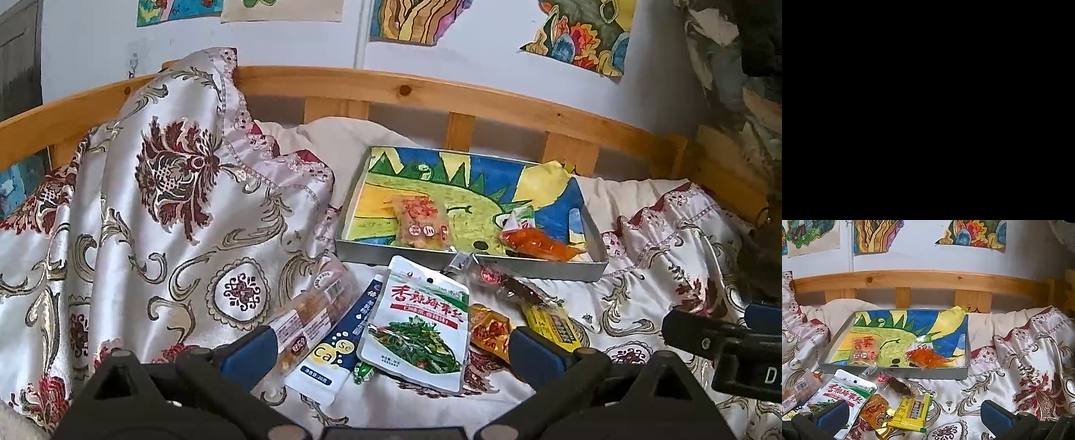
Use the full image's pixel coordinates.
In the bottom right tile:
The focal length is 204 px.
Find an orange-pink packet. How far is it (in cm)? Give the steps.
Pixel: (863, 350)
Opposite edges: (851, 348), (879, 352)
Span in pixels = √((879 − 851)² + (352 − 348)²) = 28 px
Real span ≈ 6.9 cm
Distance from the camera = focal length × real span ÷ span in pixels = 204 × 6.9 ÷ 28 = 50.3 cm
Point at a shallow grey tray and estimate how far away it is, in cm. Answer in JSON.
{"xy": [893, 373], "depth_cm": 42.7}
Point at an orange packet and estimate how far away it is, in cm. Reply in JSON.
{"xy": [875, 408], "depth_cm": 35.5}
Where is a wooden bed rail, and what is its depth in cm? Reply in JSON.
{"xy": [926, 279], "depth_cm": 59.1}
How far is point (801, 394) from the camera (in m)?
0.355
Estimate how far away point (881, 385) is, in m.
0.388
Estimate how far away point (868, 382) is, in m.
0.415
